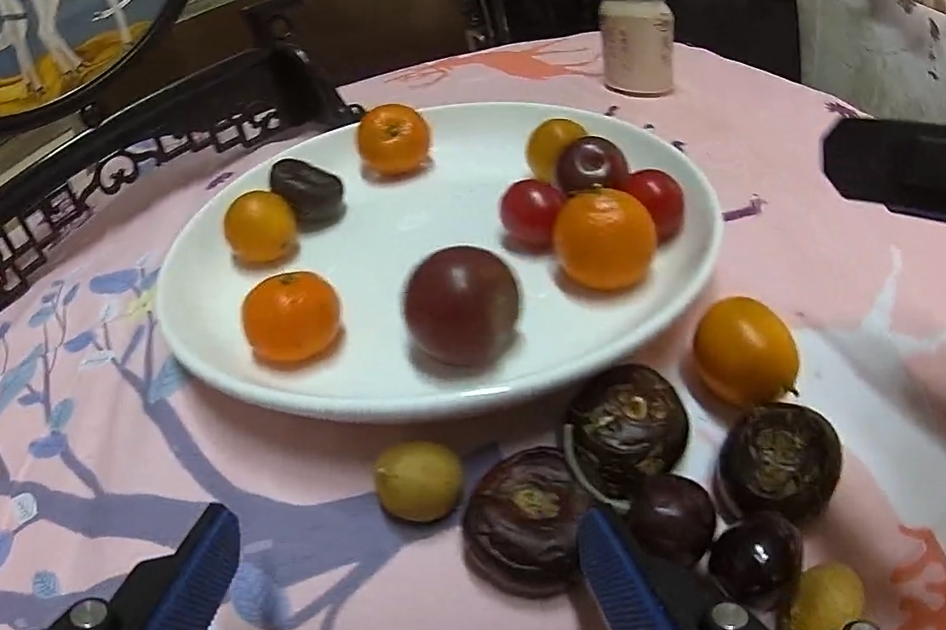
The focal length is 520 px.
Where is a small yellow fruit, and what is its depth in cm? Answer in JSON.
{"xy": [418, 481], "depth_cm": 14.1}
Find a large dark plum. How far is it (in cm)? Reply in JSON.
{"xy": [463, 306], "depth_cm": 16.0}
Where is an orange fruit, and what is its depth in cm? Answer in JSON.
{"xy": [746, 351], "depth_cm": 13.8}
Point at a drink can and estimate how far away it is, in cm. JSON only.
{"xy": [638, 42], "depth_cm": 33.9}
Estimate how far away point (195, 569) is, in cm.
8.9
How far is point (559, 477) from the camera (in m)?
0.133
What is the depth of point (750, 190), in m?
0.239
